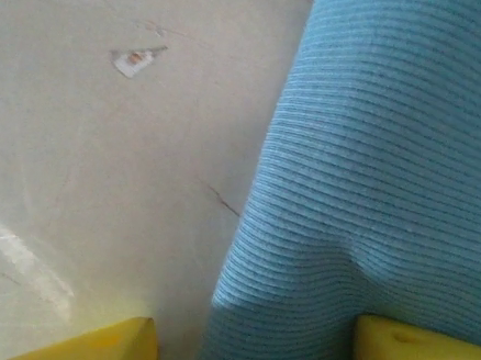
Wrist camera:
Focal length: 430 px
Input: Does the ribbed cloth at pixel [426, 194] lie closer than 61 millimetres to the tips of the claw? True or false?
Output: true
